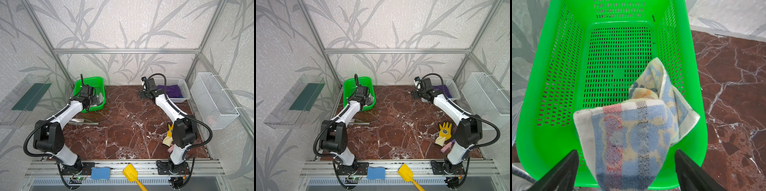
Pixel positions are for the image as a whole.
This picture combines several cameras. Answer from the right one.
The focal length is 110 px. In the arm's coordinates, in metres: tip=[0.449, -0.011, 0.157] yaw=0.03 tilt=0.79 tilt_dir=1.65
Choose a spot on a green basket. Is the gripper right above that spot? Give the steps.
Green basket: pixel (528, 115)
Spot straight below the gripper: (628, 143)
Gap right in the image: about -0.147 m
Gap up in the image: about 0.042 m
Image right, in the arm's axes = (cos(yaw), sin(yaw)) = (cos(0.03), sin(0.03)) = (1.000, 0.030)
Image up, in the arm's axes = (-sin(yaw), cos(yaw)) = (-0.030, 1.000)
Move = gap right * image right + gap up * image up = -0.147 * (1.000, 0.030) + 0.042 * (-0.030, 1.000) = (-0.148, 0.038) m
New position = tip + move = (0.449, -0.011) + (-0.148, 0.038) = (0.301, 0.027) m
Length of the move = sqrt((-0.148)^2 + 0.038^2) = 0.153 m
Lined up (within 0.02 m)? 0.153 >= 0.02, so no
